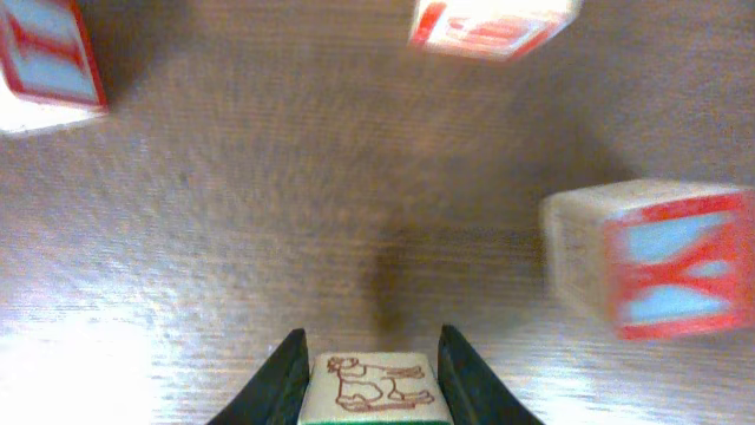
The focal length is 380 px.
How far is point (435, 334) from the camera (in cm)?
11.3
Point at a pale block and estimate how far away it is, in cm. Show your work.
Location: (371, 387)
Edge pixels: (308, 388), (439, 388)
Apparent size = 439 − 308 = 131 px
True size ≈ 2.7 cm
Distance from the camera = focal length × true size ÷ apparent size = 380 × 2.7 ÷ 131 = 7.8 cm
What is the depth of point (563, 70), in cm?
10.4
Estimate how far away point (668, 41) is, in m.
0.104
